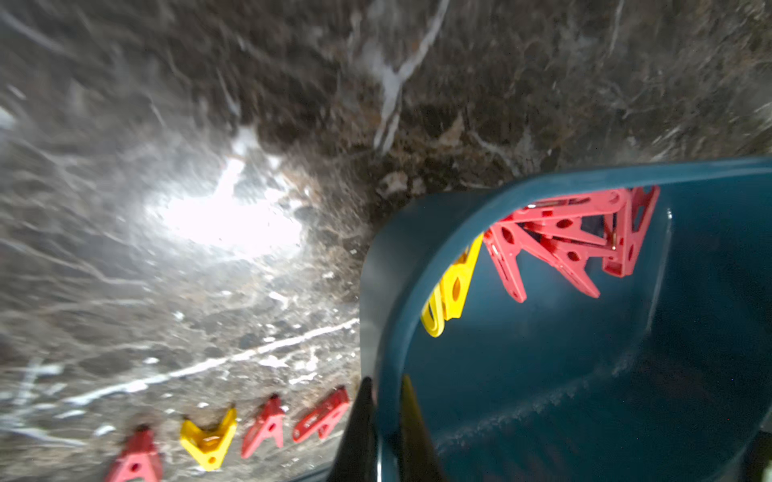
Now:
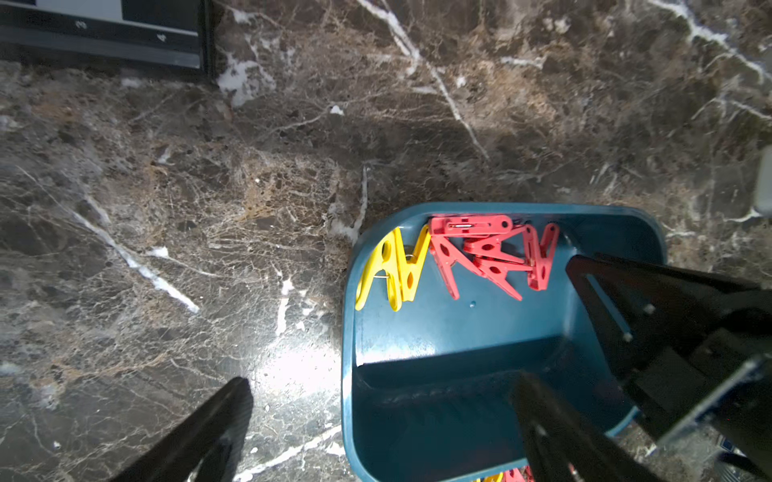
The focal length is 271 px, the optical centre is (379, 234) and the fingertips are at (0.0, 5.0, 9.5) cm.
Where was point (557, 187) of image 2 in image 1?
[629, 135]
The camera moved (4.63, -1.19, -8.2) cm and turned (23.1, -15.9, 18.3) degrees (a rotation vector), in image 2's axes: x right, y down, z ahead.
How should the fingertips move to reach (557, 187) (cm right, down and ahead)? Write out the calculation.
Same point in image 1: (629, 135)
Lens distortion: small
With the camera's turn undone = (629, 135) rotated by (-23.1, 15.9, -18.3) degrees = (720, 136)
Shift in x = 720 - 557 = 163 px
Pixels from centre = 720 - 379 = 341 px
Depth = (focal length * move right - pixels from centre * move ahead) / shift = (271 * 4.63 - 341 * (-8.2)) / 163 = (1254.73 - (-2796.2)) / 163 = 4050.93 / 163 = 24.9 cm
Right of the camera ~ 16.5 cm
Down from the camera ~ -4.0 cm
From the fingertips = (right, down, depth) - fingertips = (16.5, -4.0, 24.9) - (0.0, 5.0, 9.5) = (16.5, -9.0, 15.4) cm
Between the fingers? no
